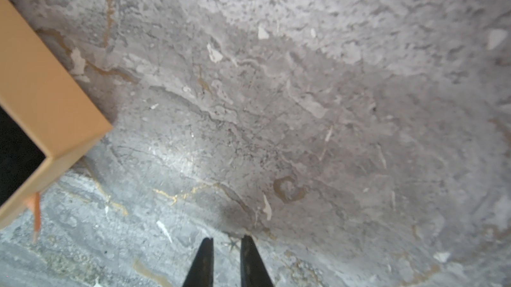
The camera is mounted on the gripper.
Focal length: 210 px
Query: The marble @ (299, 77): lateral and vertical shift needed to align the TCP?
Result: 3 cm right, 7 cm up
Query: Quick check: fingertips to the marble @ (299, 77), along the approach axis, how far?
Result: 2 cm
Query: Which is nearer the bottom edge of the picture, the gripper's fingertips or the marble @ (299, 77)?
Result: the gripper's fingertips
